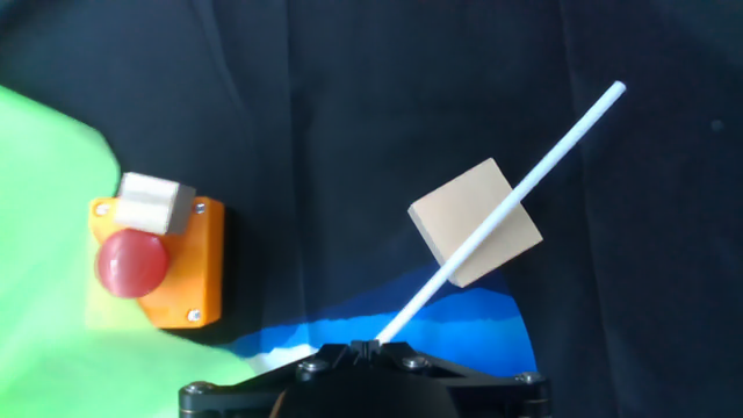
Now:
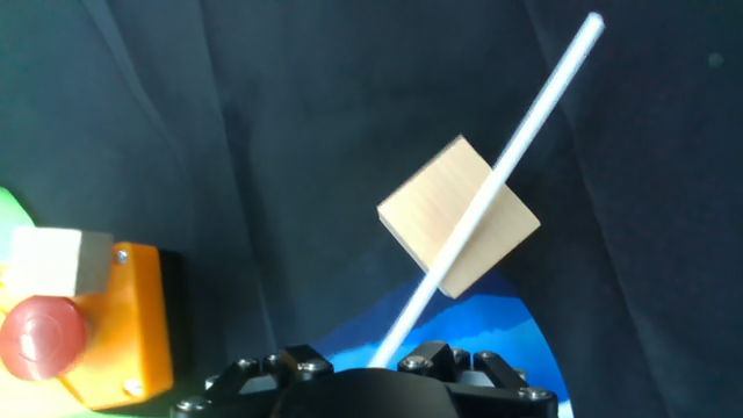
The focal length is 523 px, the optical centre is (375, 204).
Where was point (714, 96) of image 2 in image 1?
[710, 156]
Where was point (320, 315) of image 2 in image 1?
[345, 283]
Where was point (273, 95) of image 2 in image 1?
[334, 90]
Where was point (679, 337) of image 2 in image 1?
[640, 352]
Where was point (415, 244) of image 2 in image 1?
[437, 239]
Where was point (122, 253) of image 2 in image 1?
[200, 205]
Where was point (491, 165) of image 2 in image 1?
[512, 186]
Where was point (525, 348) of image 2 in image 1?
[510, 339]
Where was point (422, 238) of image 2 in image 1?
[444, 235]
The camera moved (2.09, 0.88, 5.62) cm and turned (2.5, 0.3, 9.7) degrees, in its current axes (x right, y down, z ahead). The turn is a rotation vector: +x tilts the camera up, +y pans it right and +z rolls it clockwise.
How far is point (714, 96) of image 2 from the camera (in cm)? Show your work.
In image 1: (710, 156)
Lens distortion: small
Without the rotation = (710, 156) rotated by (-2.5, -0.3, -9.7) degrees = (694, 124)
Disparity in y = 124 − 96 = 28 px
Pixels from centre = 124 − 204 = -80 px
Depth = (focal length × move down − pixels from centre × move ahead) ÷ disparity = (523 × 0.88 − (-80) × 5.62) ÷ 28 = (460.24 − (-449.6)) ÷ 28 = 909.84 ÷ 28 = 32.5 cm
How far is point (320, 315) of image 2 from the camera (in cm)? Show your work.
In image 1: (345, 283)
Lens distortion: small
Without the rotation = (345, 283) rotated by (-2.5, -0.3, -9.7) degrees = (358, 311)
Disparity in x = 358 − 320 = 38 px
Pixels from centre = 358 − 375 = -17 px
Depth = (focal length × move right − pixels from centre × move ahead) ÷ disparity = (523 × 2.09 − (-17) × 5.62) ÷ 38 = (1093.07 − (-95.54)) ÷ 38 = 1188.61 ÷ 38 = 31.3 cm
